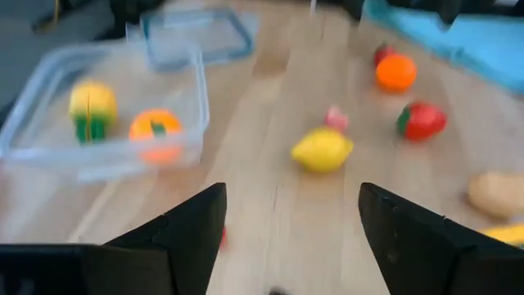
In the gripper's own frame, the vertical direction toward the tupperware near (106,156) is down.
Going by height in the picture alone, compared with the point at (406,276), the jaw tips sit higher.
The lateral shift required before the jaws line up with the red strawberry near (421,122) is 16.3 cm to the right.
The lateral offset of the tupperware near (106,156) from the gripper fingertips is 14.3 cm to the left.
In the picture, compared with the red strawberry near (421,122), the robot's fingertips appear lower.
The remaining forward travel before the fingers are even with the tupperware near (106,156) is 10.9 cm.
